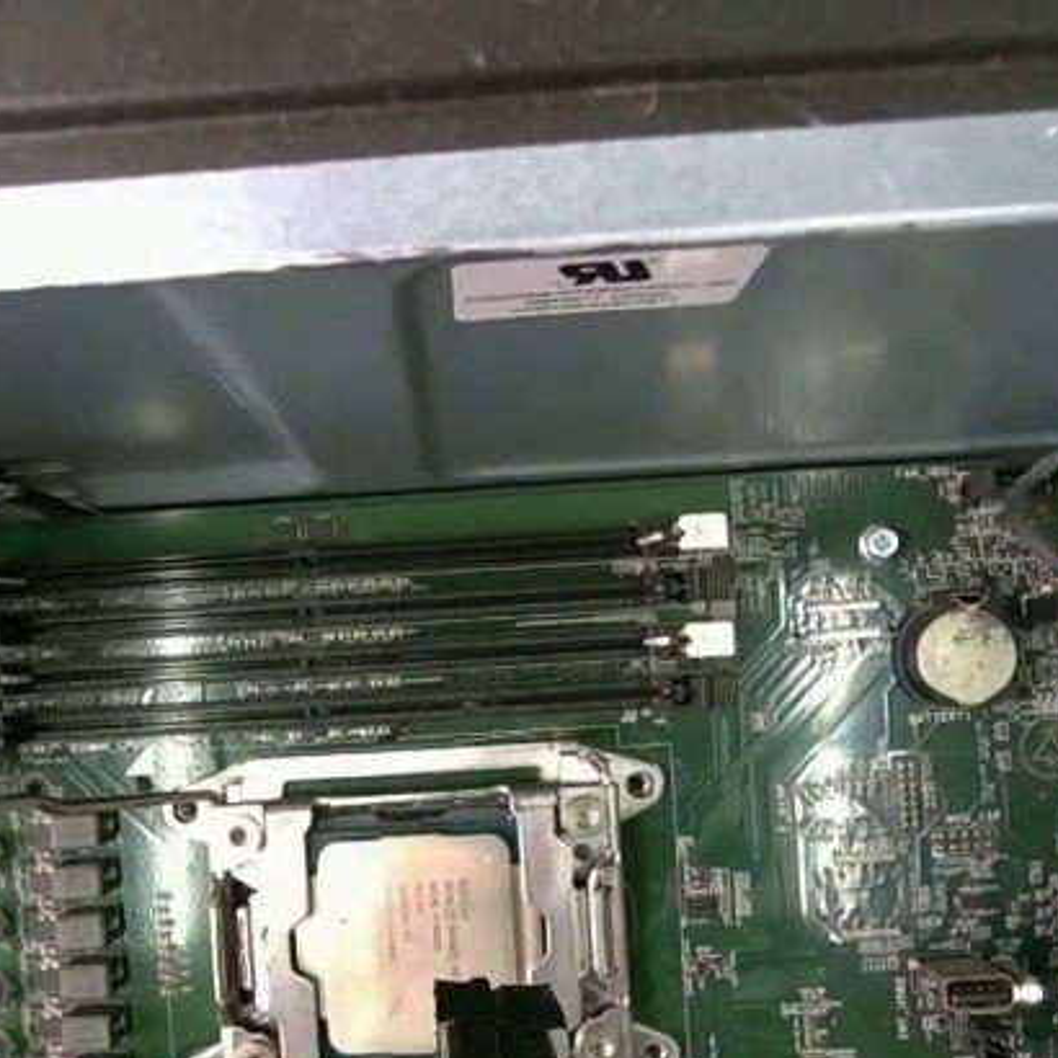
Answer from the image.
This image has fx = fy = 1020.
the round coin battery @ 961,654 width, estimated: 23mm
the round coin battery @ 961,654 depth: 203mm
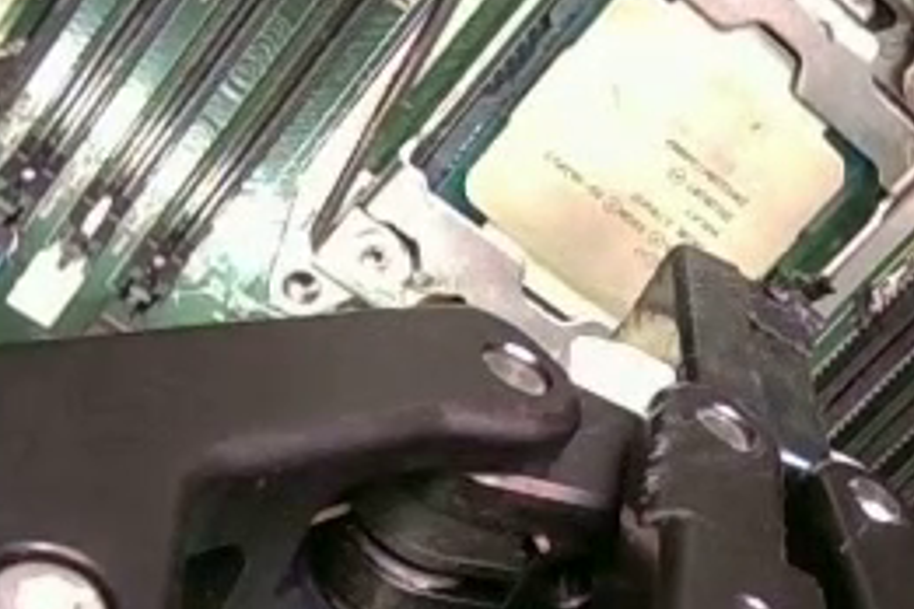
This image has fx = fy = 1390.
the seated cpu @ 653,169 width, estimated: 51mm
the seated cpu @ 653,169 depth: 194mm
